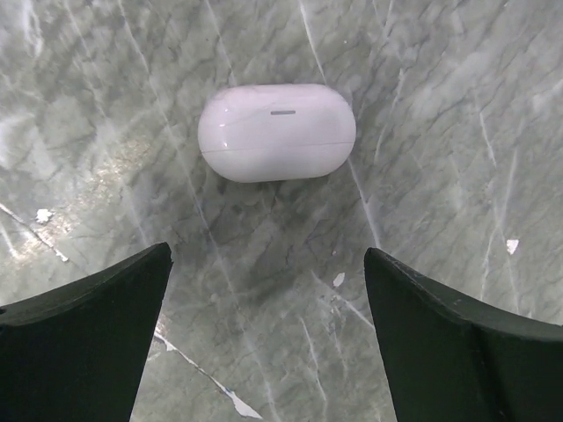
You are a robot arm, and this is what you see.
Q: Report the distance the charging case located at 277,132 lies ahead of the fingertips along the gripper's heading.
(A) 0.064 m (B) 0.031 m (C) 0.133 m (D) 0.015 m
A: B
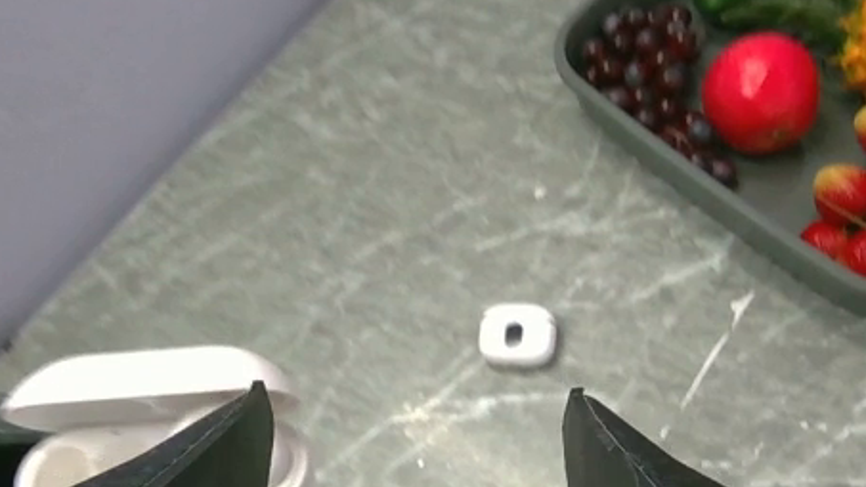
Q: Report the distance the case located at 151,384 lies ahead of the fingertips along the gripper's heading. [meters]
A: 0.012 m.
